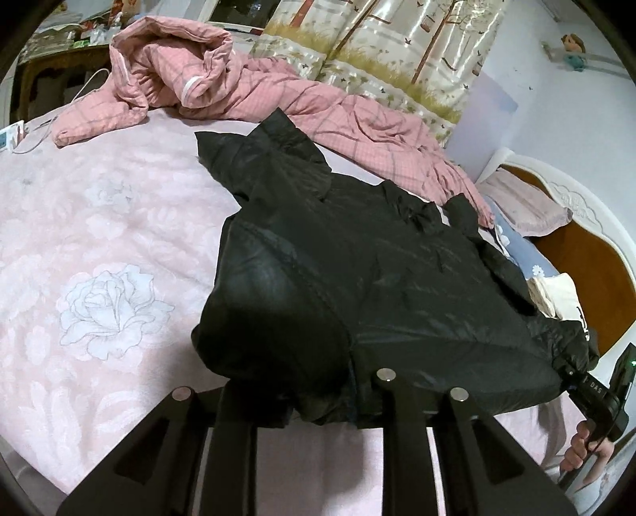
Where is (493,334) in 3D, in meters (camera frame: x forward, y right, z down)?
(0.225, 0.209, 0.083)

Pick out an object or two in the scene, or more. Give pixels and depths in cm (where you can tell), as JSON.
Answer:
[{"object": "pink quilt", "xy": [318, 103], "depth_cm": 60.7}, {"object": "bed", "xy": [99, 222]}]

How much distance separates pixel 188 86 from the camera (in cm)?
32.1

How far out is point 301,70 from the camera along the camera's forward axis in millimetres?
907

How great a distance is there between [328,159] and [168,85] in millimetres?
409

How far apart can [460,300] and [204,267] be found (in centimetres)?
27.8

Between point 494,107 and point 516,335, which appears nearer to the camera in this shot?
point 516,335

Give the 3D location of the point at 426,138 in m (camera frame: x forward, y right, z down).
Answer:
(0.819, 0.444, -0.511)

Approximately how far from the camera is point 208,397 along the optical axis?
73 millimetres

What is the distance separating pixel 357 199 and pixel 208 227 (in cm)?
23.3

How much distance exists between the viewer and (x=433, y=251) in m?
0.34

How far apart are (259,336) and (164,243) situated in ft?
0.48

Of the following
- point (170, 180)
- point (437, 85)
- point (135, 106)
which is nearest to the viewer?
point (170, 180)

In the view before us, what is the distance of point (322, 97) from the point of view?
608 mm

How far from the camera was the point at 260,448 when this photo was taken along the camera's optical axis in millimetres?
100

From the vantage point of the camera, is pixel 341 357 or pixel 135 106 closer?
pixel 341 357

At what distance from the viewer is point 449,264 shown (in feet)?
1.10

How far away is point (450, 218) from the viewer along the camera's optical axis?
0.60 m
